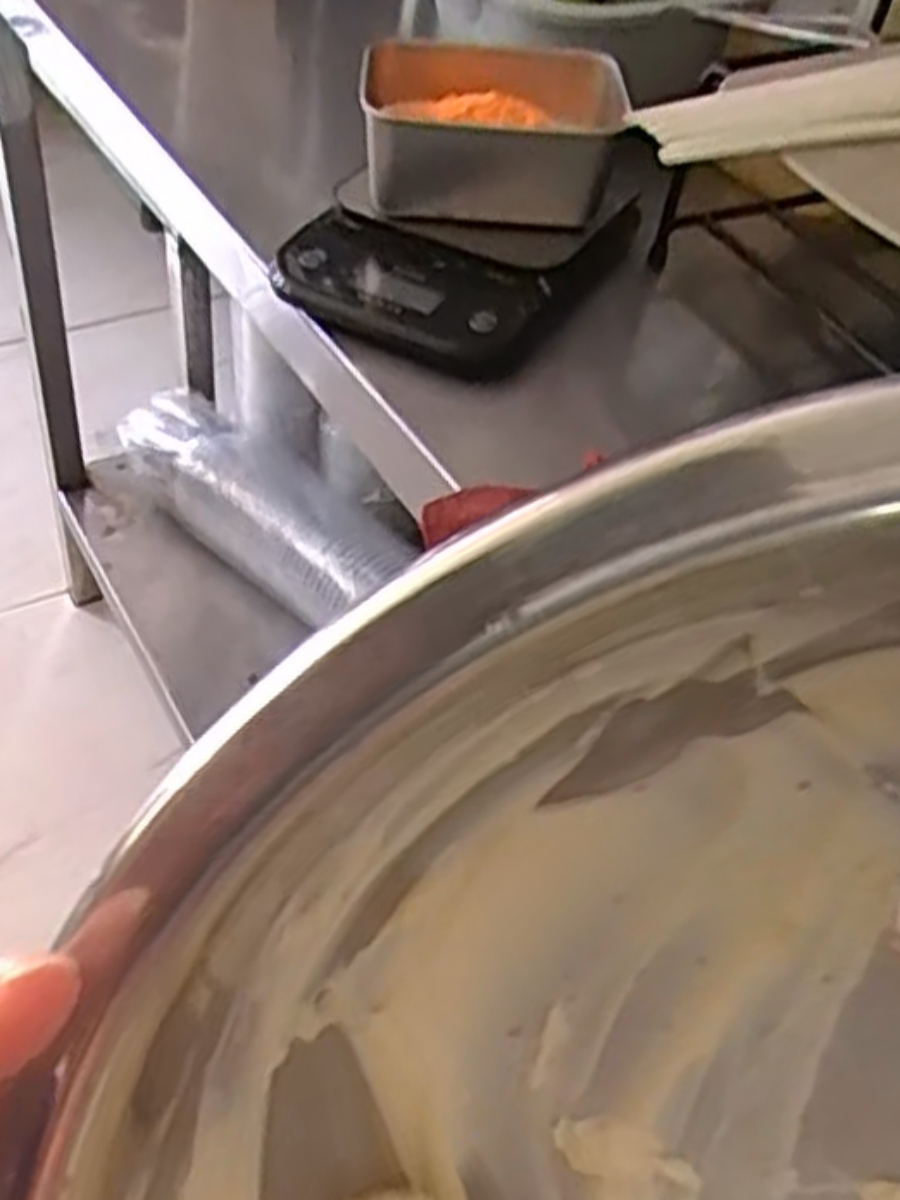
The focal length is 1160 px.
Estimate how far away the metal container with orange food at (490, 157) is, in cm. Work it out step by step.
Edge pixels: (359, 100), (630, 116)
Real size ~ 14.2 cm
Size in the image = sqrt((630 - 359)**2 + (116 - 100)**2) = 271 px
Distance from the camera = focal length * real size / size in the image = 1160 * 14.2 / 271 = 60.8 cm
